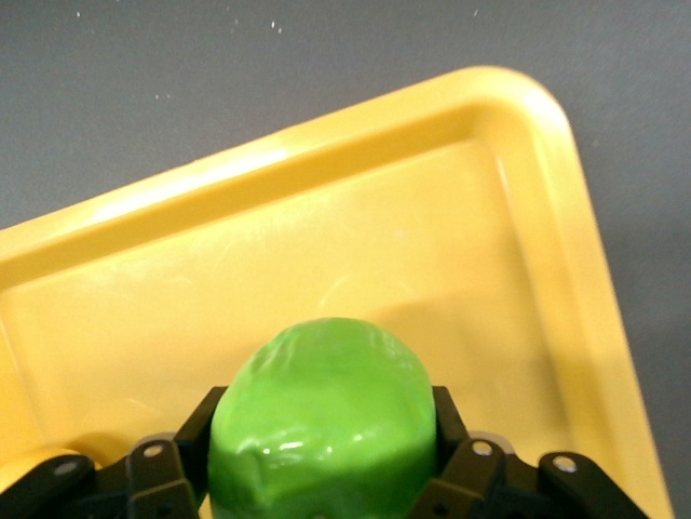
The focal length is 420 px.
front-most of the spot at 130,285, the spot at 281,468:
The spot at 281,468
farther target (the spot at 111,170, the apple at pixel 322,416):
The spot at 111,170
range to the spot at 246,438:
11 cm
